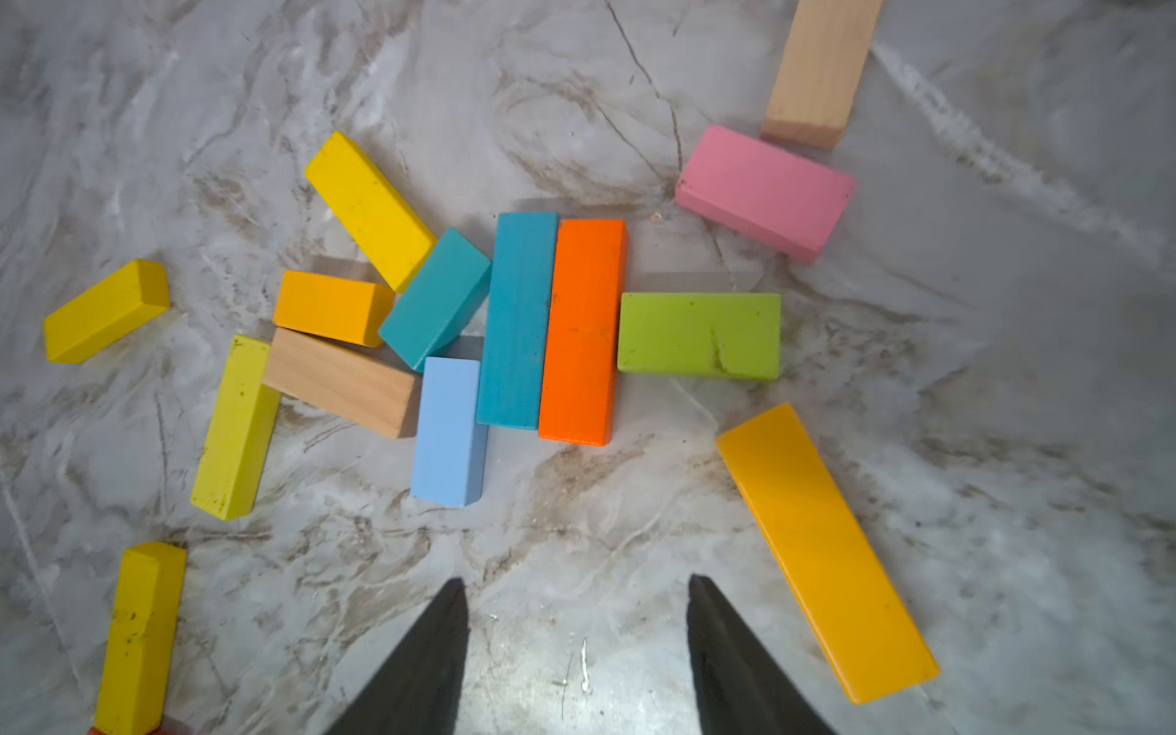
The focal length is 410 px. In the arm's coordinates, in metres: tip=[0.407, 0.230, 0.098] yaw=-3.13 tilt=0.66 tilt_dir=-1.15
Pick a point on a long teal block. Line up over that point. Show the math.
Long teal block: pixel (518, 318)
Going straight down, the gripper lands at: (639, 522)
Gap right in the picture ≈ -0.049 m
Gap up in the picture ≈ 0.080 m
Picture right, in the arm's axes = (cos(yaw), sin(yaw)) = (cos(-3.13), sin(-3.13)) = (-1.000, -0.012)
Picture up, in the arm's axes = (-sin(yaw), cos(yaw)) = (0.012, -1.000)
Move = gap right × picture right + gap up × picture up = -0.049 × (-1.000, -0.012) + 0.080 × (0.012, -1.000) = (0.050, -0.079) m
New position = tip + move = (0.407, 0.230) + (0.050, -0.079) = (0.457, 0.151) m
Length of the move = √(0.050² + (-0.079)²) = 0.093 m
Lined up to begin with (within 0.02 m)? 0.093 ≥ 0.02, so no
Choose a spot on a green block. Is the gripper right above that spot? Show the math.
Green block: pixel (699, 337)
Going straight down, the gripper lands at: (639, 522)
Gap right in the picture ≈ 0.027 m
Gap up in the picture ≈ 0.069 m
Picture right, in the arm's axes = (cos(yaw), sin(yaw)) = (cos(-3.13), sin(-3.13)) = (-1.000, -0.012)
Picture up, in the arm's axes = (-sin(yaw), cos(yaw)) = (0.012, -1.000)
Move = gap right × picture right + gap up × picture up = 0.027 × (-1.000, -0.012) + 0.069 × (0.012, -1.000) = (-0.026, -0.069) m
New position = tip + move = (0.407, 0.230) + (-0.026, -0.069) = (0.381, 0.161) m
Length of the move = √((-0.026)² + (-0.069)²) = 0.074 m
Lined up (within 0.02 m)? 0.074 ≥ 0.02, so no
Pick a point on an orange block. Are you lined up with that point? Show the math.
Orange block: pixel (582, 331)
Going straight down, the gripper lands at: (639, 522)
Gap right in the picture ≈ -0.020 m
Gap up in the picture ≈ 0.073 m
Picture right, in the arm's axes = (cos(yaw), sin(yaw)) = (cos(-3.13), sin(-3.13)) = (-1.000, -0.012)
Picture up, in the arm's axes = (-sin(yaw), cos(yaw)) = (0.012, -1.000)
Move = gap right × picture right + gap up × picture up = -0.020 × (-1.000, -0.012) + 0.073 × (0.012, -1.000) = (0.021, -0.073) m
New position = tip + move = (0.407, 0.230) + (0.021, -0.073) = (0.428, 0.157) m
Length of the move = √(0.021² + (-0.073)²) = 0.076 m
Lined up (within 0.02 m)? 0.076 ≥ 0.02, so no
